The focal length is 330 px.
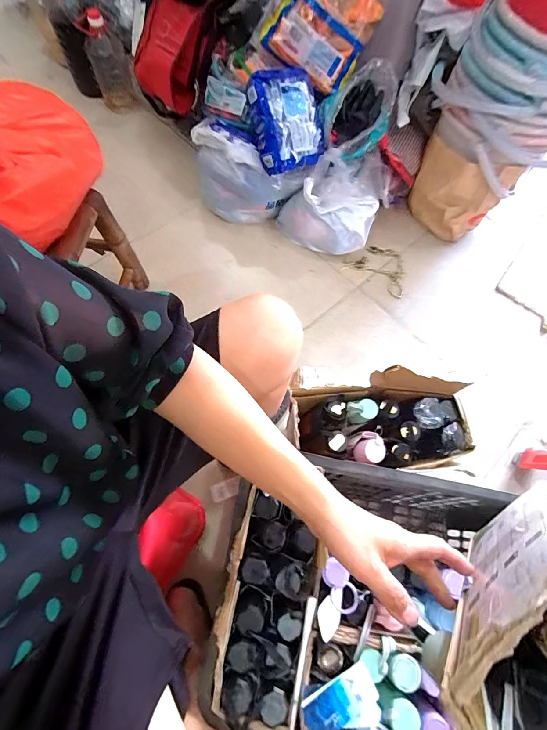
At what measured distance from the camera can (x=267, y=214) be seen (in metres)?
1.087

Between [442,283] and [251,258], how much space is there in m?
0.617

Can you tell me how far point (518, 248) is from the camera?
1158 mm

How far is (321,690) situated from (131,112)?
68.07 inches

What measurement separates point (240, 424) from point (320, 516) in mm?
108

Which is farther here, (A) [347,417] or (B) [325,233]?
(B) [325,233]

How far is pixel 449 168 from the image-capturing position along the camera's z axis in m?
0.991

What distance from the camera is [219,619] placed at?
0.453m

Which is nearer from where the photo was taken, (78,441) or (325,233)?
(78,441)

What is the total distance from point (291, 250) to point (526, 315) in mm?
769

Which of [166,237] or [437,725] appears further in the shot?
[166,237]

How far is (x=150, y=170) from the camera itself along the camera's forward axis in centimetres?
119.9

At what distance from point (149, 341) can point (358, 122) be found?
974 millimetres

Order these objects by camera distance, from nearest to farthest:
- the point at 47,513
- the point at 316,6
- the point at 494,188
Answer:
1. the point at 47,513
2. the point at 316,6
3. the point at 494,188

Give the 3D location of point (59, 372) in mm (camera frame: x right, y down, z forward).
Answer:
(-157, 5, 245)

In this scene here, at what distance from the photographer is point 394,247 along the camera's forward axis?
3.704 feet

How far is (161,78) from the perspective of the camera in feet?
3.389

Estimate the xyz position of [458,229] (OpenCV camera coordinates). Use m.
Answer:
(0.617, -0.452, 1.113)

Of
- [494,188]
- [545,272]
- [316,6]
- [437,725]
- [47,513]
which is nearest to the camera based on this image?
[47,513]

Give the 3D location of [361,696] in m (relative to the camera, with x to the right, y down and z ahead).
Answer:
(0.112, 0.423, 0.426)

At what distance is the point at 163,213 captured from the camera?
1.134 metres

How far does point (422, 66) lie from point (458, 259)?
560mm

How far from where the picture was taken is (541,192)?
1.121 meters
